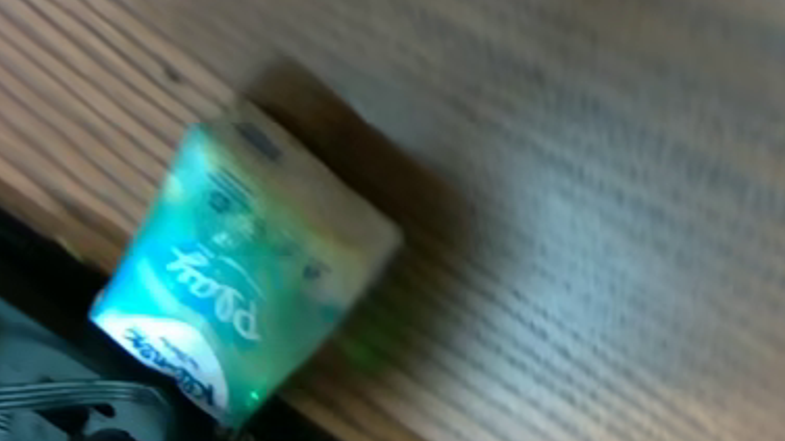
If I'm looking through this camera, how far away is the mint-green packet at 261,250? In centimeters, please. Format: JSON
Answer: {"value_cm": 15}
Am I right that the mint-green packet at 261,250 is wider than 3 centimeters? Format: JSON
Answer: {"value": true}
